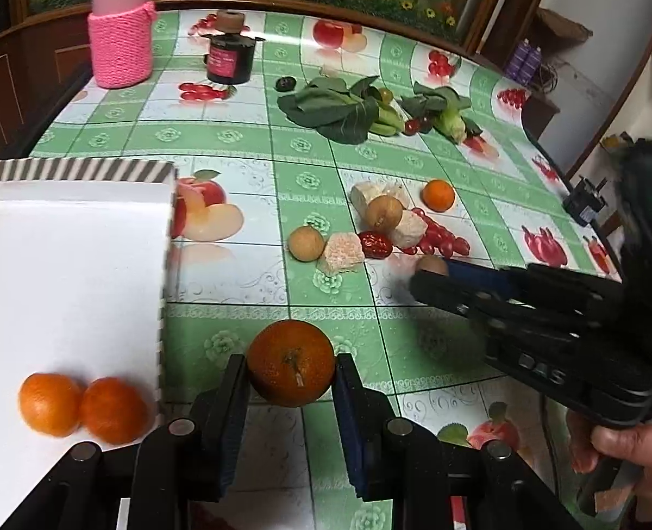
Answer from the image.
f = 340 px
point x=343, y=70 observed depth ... 46.4cm
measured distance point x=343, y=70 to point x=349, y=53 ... 4.8cm
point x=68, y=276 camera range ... 15.9cm
